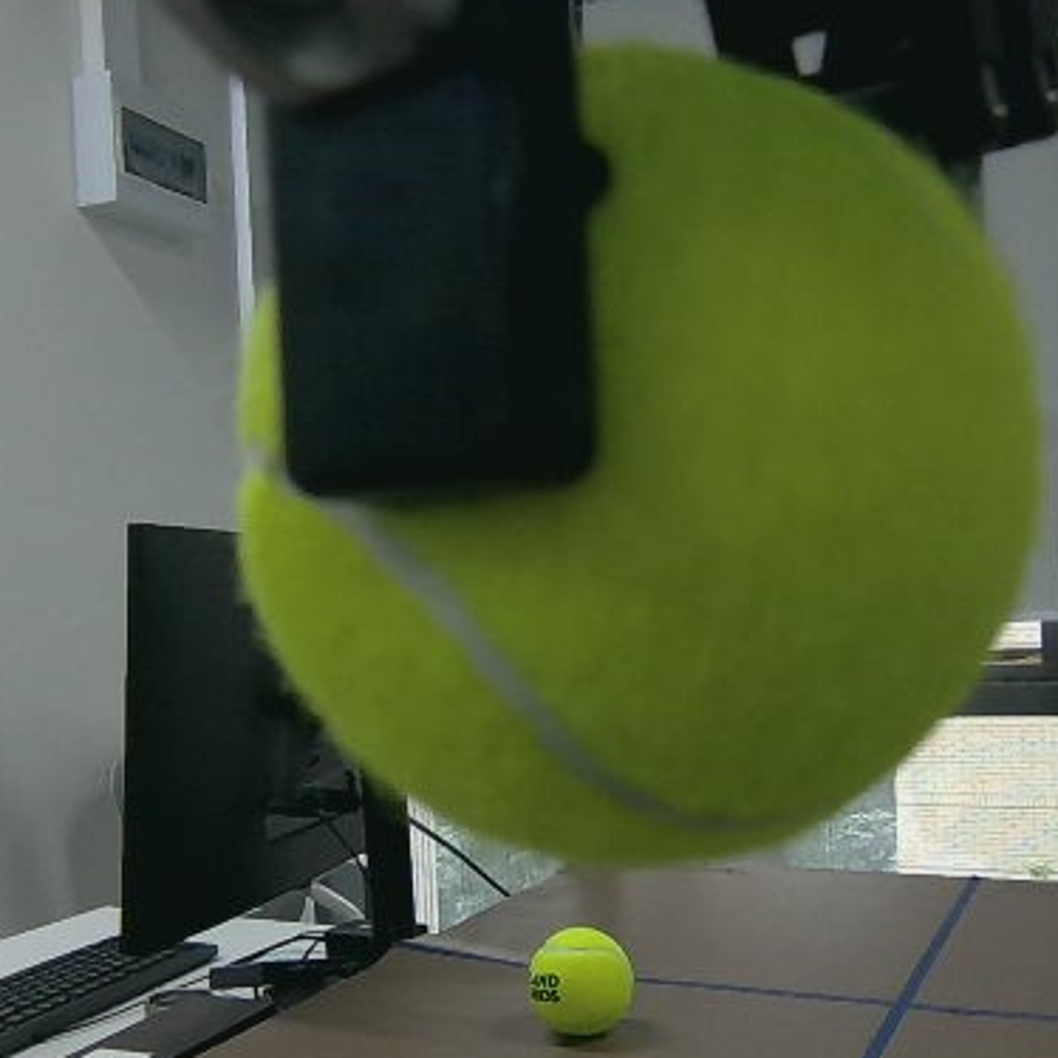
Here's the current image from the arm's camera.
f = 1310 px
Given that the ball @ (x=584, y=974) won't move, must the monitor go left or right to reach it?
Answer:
Right.
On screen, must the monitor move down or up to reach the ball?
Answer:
Down.
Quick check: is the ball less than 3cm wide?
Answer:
No.
